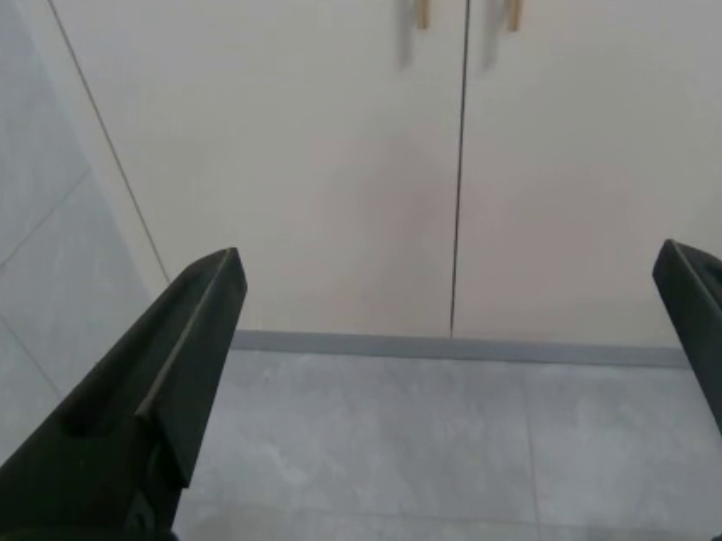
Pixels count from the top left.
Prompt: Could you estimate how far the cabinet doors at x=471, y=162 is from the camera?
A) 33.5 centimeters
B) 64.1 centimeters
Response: B)

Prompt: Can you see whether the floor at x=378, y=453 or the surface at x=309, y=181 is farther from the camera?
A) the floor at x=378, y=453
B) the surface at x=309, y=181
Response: A)

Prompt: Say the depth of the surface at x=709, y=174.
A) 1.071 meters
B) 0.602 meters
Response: B)

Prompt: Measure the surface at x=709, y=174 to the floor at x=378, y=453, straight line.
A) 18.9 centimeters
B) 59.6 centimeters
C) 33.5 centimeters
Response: B)

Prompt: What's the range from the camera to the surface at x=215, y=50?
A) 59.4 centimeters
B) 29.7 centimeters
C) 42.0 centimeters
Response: A)

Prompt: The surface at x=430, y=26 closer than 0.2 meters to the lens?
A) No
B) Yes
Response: A)

